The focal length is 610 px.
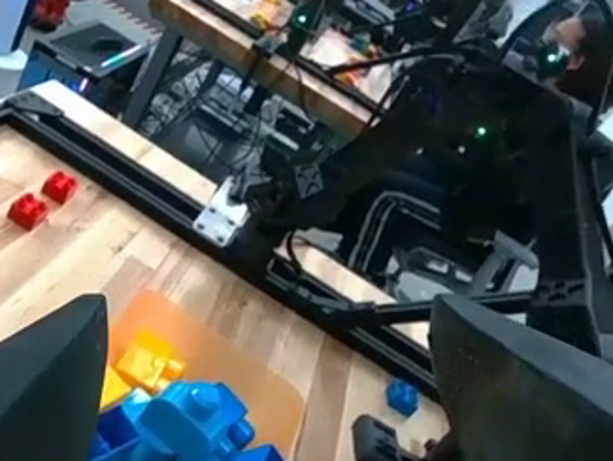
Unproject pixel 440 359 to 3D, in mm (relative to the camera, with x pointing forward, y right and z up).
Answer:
(106, 22, -21)

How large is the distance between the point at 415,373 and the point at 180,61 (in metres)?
1.536

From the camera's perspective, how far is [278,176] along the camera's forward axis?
2.479 ft

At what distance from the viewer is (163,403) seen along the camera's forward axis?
0.472 meters

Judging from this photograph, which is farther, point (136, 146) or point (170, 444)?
point (136, 146)

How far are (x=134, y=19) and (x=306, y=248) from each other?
3.394 metres

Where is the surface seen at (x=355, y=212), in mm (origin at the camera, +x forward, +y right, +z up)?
(2155, 159, 63)

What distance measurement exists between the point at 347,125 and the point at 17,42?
1.933 m

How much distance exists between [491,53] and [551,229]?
0.164m

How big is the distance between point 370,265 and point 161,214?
1.412 m

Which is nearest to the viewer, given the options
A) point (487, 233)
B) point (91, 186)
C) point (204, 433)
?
point (204, 433)

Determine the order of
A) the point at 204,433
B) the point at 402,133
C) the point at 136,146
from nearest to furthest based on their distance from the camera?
the point at 204,433 → the point at 402,133 → the point at 136,146

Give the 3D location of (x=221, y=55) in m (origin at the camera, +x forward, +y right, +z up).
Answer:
(1.772, -0.253, 0.513)

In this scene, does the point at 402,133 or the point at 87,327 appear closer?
the point at 87,327

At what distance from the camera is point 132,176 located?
80.9 cm

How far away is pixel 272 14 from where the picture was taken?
211.8 cm

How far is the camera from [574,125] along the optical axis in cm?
52.8

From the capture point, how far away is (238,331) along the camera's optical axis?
2.302 feet

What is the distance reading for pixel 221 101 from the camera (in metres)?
2.701

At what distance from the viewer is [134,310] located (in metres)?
0.587

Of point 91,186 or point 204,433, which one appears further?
point 91,186

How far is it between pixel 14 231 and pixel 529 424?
2.071ft

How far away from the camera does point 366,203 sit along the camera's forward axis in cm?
215.5
